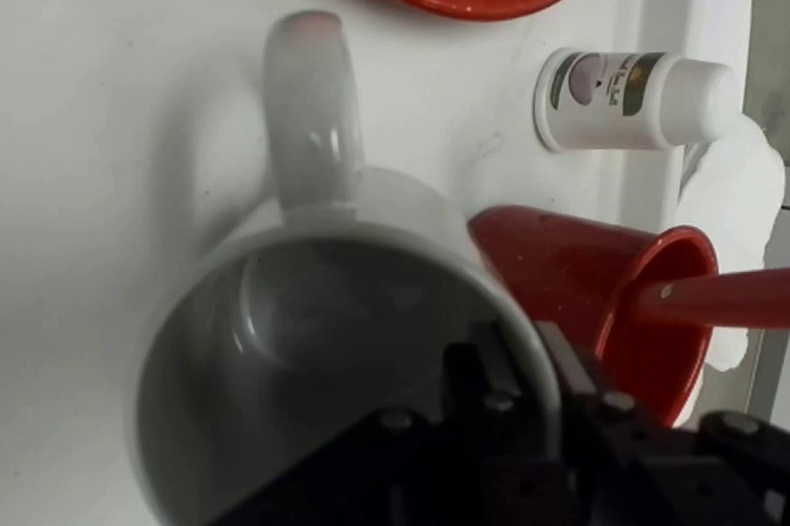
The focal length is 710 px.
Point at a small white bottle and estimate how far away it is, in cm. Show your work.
Location: (618, 99)
Edges: (534, 100), (740, 100)
Size in the image = 740 - 534 = 206 px
Physical size: about 7.7 cm
Distance = focal length * physical size / size in the image = 710 * 7.7 / 206 = 26.5 cm
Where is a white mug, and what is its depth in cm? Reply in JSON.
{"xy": [323, 306], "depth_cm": 20.2}
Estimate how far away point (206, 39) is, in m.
0.192
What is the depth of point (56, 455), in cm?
19.3
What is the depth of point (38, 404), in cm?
18.6
